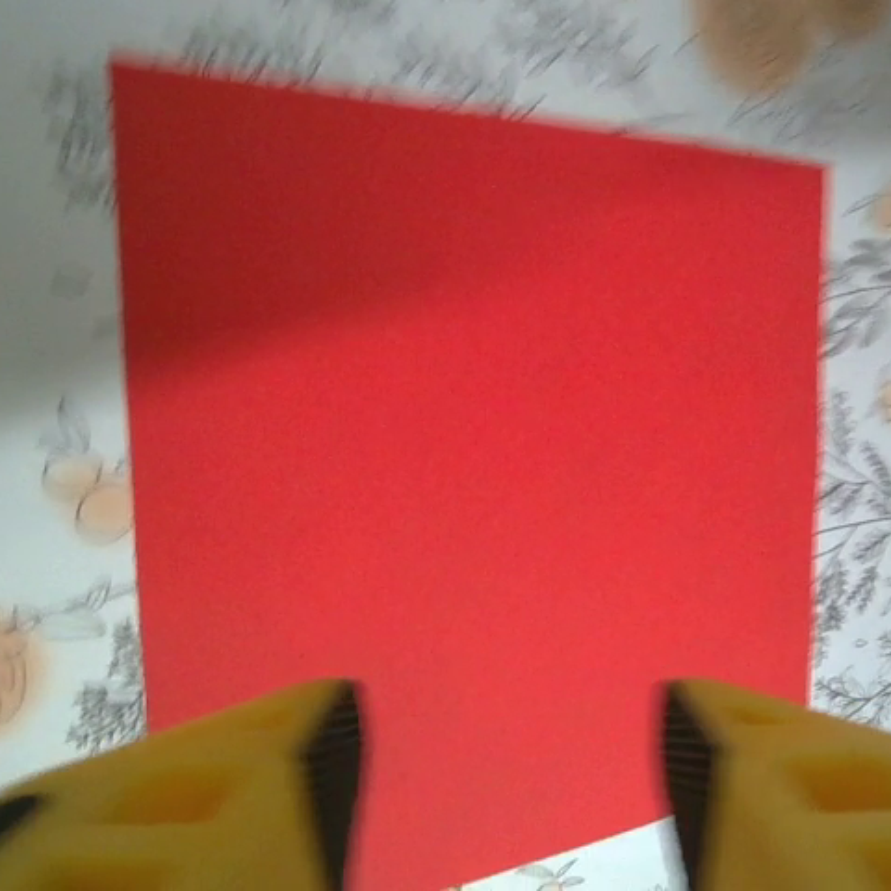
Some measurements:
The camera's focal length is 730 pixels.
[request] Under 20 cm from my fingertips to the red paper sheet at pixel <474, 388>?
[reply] Yes.
